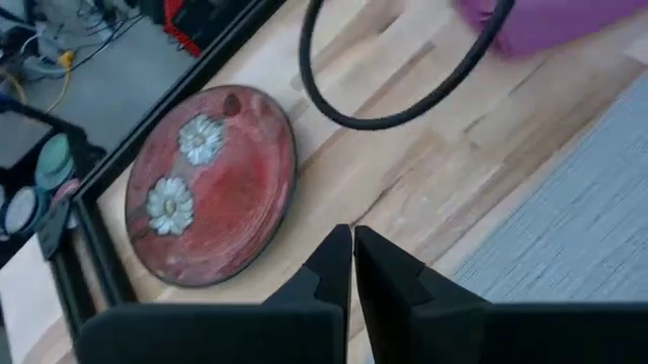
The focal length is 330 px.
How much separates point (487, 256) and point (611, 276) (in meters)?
0.07

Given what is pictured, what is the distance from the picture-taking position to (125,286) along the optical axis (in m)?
0.35

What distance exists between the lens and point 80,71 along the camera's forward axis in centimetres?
214.1

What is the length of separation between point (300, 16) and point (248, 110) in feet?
0.44

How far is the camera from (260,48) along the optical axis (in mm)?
392

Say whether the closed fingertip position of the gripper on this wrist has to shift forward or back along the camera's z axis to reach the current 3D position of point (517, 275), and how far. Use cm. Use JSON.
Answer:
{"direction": "forward", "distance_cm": 12.3}

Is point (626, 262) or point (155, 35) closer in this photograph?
point (626, 262)

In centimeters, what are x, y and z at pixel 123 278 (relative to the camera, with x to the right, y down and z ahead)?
(-22.4, 10.3, 35.8)

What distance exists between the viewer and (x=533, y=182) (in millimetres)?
246

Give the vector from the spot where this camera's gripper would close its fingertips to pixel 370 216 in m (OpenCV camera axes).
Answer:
(0.027, 0.008, 0.175)

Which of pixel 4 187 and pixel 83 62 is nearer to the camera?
pixel 4 187

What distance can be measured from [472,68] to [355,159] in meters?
0.13

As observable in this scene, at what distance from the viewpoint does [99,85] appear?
200.4cm

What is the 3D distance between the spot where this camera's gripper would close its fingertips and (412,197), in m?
0.18

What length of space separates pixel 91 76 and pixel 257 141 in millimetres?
2342

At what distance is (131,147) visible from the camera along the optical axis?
408 millimetres

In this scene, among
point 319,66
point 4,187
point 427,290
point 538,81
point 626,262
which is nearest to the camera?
point 427,290

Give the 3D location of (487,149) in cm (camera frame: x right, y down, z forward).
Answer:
(13.1, -2.9, 26.5)

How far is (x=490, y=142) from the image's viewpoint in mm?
266

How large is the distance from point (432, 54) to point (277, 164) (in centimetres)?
17.9

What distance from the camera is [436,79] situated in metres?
0.30

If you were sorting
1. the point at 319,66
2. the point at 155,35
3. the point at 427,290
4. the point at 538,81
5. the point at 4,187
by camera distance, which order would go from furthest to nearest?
the point at 155,35 > the point at 4,187 > the point at 319,66 > the point at 538,81 > the point at 427,290

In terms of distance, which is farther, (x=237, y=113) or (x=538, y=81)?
(x=237, y=113)

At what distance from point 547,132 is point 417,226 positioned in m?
0.12

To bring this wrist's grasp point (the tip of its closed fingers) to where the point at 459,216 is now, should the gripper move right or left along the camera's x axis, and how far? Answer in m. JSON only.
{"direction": "right", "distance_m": 0.094}

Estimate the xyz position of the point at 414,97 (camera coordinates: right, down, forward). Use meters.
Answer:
(0.081, -0.081, 0.301)

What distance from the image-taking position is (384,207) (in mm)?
282
